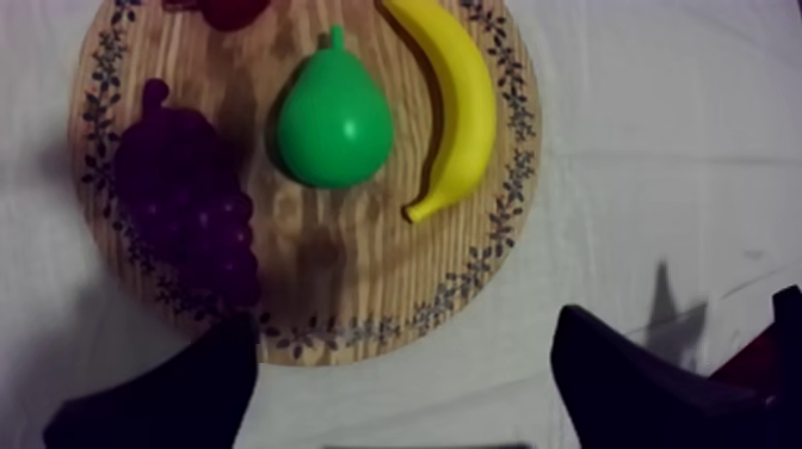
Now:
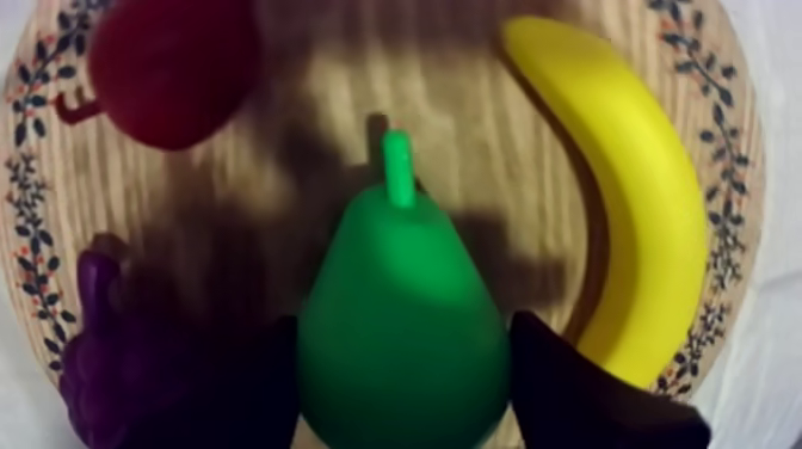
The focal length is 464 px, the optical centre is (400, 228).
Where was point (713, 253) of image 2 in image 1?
[510, 117]
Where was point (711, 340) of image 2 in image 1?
[526, 175]
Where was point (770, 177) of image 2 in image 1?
[547, 87]
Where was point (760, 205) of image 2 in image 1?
[537, 91]
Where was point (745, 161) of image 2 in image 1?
[519, 66]
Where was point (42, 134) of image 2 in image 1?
[132, 20]
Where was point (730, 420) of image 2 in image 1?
[573, 271]
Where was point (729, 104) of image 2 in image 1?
[503, 36]
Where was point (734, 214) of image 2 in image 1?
[519, 95]
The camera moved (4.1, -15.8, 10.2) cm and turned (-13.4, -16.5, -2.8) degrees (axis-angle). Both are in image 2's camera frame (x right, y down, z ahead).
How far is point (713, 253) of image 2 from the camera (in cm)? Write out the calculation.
Match in image 1: (510, 117)
Lens distortion: too large to triangulate
Depth by eye ≈ 16.4 cm
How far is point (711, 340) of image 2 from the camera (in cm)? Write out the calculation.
Match in image 1: (526, 175)
Lens distortion: too large to triangulate
Depth by eye ≈ 17.6 cm
